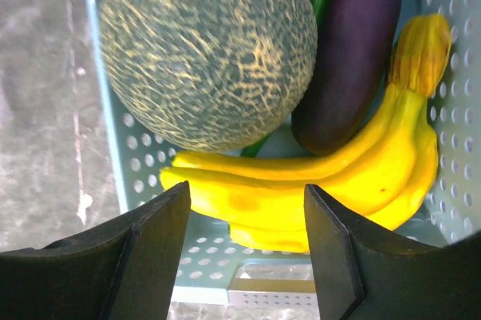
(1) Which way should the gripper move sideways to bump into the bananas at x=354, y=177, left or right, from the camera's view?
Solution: right
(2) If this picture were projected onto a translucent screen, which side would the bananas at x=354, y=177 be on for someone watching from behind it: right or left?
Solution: left
